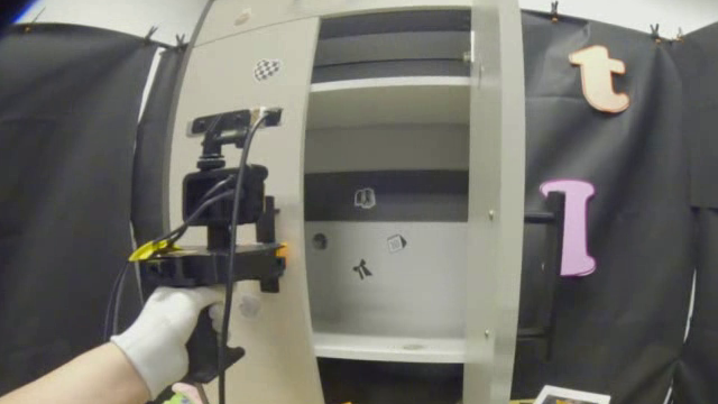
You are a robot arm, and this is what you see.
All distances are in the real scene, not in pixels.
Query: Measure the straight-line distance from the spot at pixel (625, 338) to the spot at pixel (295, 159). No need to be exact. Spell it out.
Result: forty-two inches
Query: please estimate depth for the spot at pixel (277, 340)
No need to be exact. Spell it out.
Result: twenty inches
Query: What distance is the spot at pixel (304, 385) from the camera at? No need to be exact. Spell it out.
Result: twenty inches
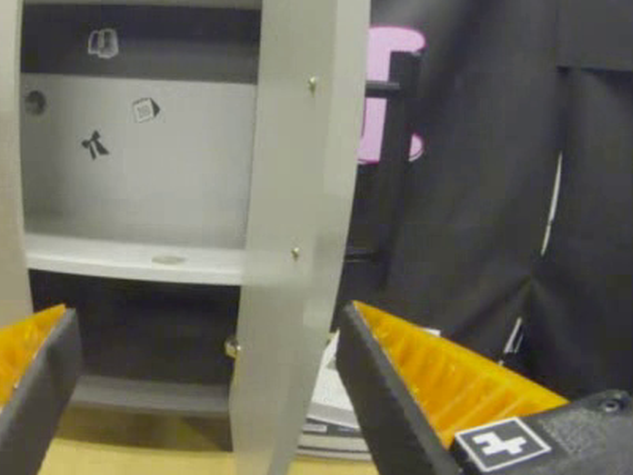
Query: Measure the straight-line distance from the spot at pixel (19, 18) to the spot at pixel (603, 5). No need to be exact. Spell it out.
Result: forty-two inches
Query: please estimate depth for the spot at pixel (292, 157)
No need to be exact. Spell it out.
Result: twelve inches
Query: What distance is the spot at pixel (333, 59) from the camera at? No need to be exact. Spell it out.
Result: eight inches
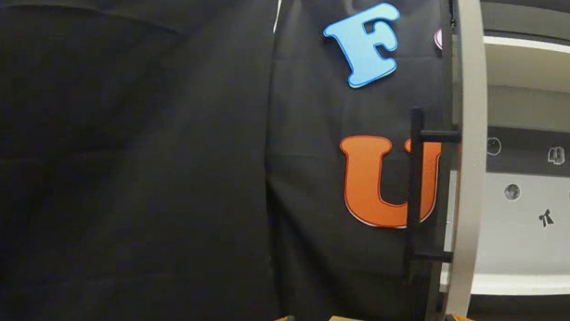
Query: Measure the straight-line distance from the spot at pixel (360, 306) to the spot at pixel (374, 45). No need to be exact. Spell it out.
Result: thirty-seven inches
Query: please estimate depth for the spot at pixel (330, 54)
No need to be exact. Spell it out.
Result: thirty-five inches
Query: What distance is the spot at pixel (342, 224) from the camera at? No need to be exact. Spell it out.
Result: thirty-three inches
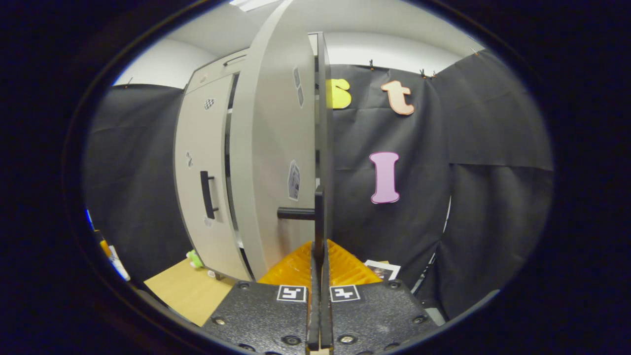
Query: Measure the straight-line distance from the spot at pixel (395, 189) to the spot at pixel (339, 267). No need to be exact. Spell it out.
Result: thirty-two inches
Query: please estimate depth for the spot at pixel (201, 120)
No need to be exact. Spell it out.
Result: fourteen inches
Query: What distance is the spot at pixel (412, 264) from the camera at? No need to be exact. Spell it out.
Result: thirty-three inches
